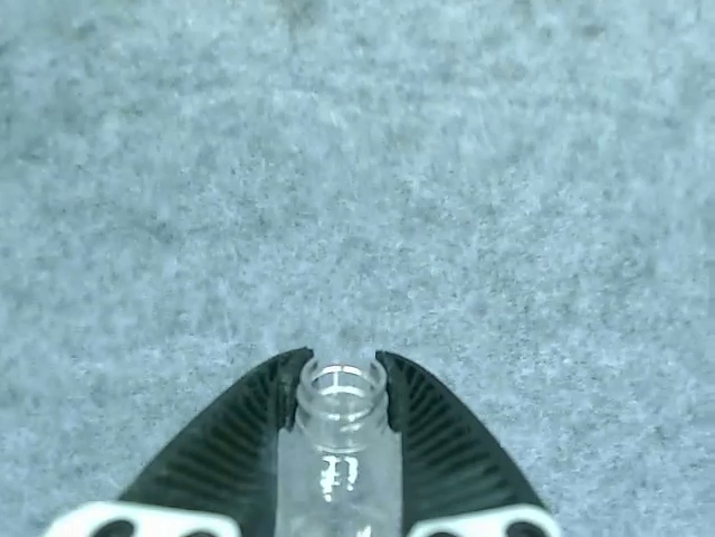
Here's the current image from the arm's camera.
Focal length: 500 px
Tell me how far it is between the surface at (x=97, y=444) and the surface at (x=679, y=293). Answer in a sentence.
The distance is about 20.0 cm.
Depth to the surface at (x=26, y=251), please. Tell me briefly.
14.9 cm.
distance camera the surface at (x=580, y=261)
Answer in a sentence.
I'd estimate 16.6 cm.
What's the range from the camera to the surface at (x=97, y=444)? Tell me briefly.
16.4 cm, roughly.
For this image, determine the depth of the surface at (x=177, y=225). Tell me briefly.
Looks like 15.1 cm.
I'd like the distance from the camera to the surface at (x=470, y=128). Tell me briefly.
Roughly 15.3 cm.
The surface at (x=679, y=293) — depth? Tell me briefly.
Estimated at 17.2 cm.
